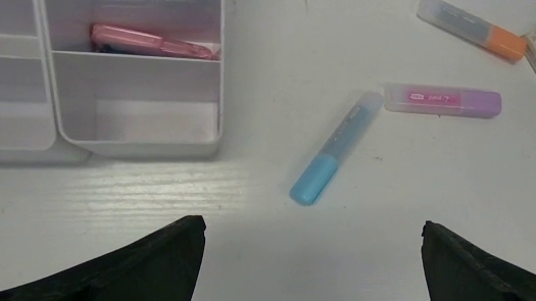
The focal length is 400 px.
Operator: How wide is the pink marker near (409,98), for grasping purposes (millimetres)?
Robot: I'd say 24 millimetres.
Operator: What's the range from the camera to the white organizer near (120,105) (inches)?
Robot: About 12.2 inches.
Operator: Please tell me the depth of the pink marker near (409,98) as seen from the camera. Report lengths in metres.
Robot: I'd estimate 0.365 metres.
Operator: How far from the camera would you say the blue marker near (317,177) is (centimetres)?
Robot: 33.1 centimetres, roughly.
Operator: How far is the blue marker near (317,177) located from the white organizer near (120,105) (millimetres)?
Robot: I'd say 163 millimetres.
